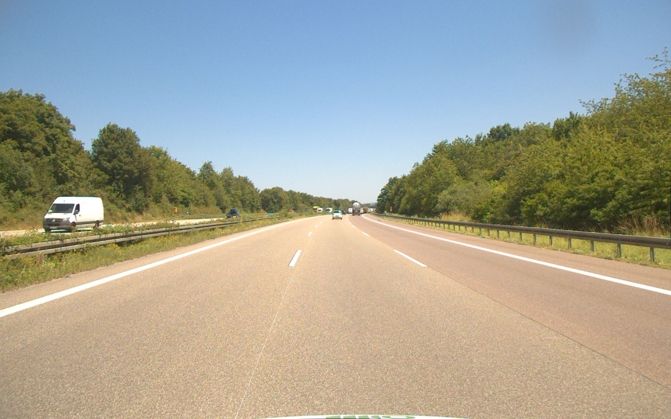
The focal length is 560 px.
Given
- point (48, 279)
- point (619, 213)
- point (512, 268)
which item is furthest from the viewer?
point (619, 213)

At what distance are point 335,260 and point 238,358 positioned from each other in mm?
12046

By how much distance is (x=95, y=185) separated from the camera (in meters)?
79.6

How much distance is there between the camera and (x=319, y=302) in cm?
949

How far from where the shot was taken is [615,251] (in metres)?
20.5

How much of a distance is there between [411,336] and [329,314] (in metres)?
1.75

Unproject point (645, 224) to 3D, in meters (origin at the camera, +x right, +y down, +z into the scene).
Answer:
(14.13, 0.81, 26.16)

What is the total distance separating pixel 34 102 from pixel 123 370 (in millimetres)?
73812

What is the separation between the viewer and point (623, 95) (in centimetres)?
3970

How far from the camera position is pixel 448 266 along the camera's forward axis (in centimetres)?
1584

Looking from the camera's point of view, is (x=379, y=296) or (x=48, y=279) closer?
(x=379, y=296)

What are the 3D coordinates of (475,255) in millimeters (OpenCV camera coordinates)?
(4787, 1660, 20114)

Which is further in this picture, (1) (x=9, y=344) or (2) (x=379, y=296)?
(2) (x=379, y=296)

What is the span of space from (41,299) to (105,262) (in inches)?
270

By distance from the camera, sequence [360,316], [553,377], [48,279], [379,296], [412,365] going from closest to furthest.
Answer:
[553,377]
[412,365]
[360,316]
[379,296]
[48,279]

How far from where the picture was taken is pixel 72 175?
65772 mm

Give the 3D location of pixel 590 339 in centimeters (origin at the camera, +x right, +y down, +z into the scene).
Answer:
(300, 154, 679)

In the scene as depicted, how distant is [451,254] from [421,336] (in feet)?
44.9

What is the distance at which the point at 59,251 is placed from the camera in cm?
1542

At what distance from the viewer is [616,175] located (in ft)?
90.7

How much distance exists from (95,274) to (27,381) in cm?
918

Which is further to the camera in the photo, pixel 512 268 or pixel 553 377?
pixel 512 268

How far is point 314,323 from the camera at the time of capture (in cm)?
781
